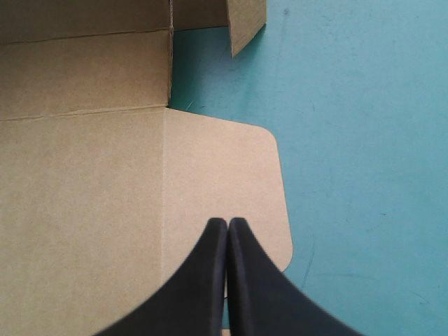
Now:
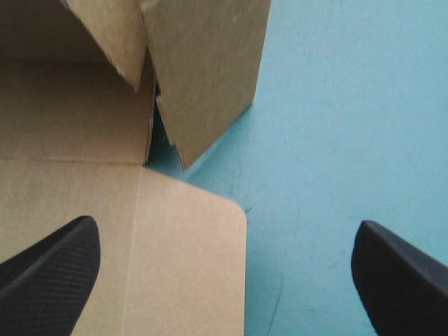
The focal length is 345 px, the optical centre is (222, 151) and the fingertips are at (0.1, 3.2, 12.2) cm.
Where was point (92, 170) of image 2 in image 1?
[117, 117]
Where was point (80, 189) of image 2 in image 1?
[108, 134]
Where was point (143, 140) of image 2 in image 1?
[163, 85]
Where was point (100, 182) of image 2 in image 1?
[126, 125]
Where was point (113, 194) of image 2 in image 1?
[140, 134]
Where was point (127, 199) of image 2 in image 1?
[154, 136]
